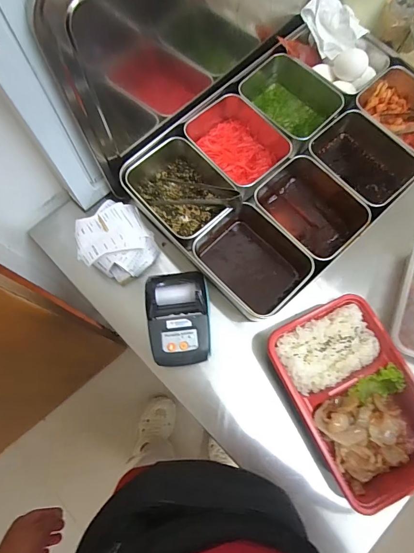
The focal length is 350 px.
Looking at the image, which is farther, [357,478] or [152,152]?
[152,152]

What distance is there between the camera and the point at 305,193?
0.52m

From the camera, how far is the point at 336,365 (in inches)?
16.79

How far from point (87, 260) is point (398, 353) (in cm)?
40.1

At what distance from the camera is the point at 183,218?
0.51 meters

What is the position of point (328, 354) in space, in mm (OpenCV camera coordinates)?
(147, 95, 429)

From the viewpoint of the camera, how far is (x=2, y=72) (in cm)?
28.2

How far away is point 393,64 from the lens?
0.53 metres

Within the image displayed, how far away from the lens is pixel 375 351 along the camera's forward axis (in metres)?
0.43

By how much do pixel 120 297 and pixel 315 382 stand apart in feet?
0.93

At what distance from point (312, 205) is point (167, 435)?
35.90 inches

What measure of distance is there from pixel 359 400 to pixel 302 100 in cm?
45.3

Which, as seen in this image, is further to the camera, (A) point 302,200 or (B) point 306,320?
(A) point 302,200

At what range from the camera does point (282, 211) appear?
0.53 metres

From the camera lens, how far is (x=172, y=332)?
0.44 m

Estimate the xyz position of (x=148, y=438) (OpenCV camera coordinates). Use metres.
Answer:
(-0.185, 0.513, 1.117)

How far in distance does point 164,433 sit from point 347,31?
3.641 ft

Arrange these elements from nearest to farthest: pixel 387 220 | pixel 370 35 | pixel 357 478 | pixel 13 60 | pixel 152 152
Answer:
pixel 13 60 < pixel 357 478 < pixel 152 152 < pixel 370 35 < pixel 387 220

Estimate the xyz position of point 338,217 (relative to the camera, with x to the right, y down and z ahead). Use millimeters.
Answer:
(188, -84, 509)

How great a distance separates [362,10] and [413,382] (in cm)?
52.9

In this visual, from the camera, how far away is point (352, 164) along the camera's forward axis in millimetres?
531

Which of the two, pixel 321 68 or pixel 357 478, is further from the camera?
pixel 321 68

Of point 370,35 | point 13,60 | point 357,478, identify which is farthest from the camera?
point 370,35
